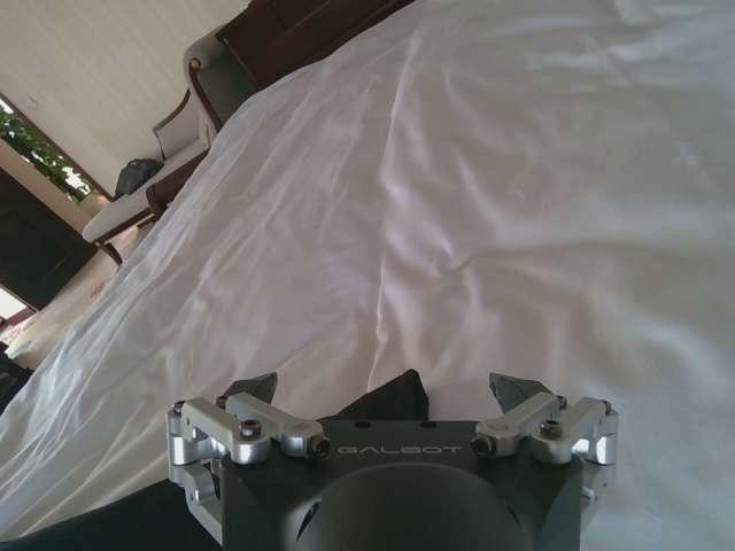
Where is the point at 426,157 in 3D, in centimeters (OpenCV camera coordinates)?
(6.7, -12.7, 46.8)

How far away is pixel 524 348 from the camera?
25.7cm

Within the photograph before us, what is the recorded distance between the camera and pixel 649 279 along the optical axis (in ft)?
0.79

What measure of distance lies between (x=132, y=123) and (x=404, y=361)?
13.437 ft

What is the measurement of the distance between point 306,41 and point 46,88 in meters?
2.35

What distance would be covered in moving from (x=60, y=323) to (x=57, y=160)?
6.100ft

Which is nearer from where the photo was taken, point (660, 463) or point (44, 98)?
point (660, 463)

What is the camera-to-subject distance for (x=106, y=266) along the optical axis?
13.020 feet

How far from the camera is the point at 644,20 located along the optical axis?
441mm

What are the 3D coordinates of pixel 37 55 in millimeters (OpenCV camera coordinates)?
(-2475, -1706, 3385)

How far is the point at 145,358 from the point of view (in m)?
0.52

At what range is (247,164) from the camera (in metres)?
0.86

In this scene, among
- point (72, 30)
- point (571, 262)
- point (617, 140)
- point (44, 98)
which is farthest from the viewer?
point (44, 98)

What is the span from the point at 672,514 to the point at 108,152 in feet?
14.87

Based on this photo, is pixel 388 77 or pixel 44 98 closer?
pixel 388 77

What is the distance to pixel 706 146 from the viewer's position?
0.28 metres

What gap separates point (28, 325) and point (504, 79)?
188.77 inches

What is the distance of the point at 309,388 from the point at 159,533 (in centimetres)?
13.8

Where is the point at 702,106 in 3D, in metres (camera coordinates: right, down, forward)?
(0.236, -0.121, 0.310)

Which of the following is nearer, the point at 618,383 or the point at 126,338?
the point at 618,383

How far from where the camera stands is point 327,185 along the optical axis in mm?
559

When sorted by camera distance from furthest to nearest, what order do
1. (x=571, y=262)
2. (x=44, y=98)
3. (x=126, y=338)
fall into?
(x=44, y=98)
(x=126, y=338)
(x=571, y=262)

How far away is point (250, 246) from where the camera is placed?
0.56 meters
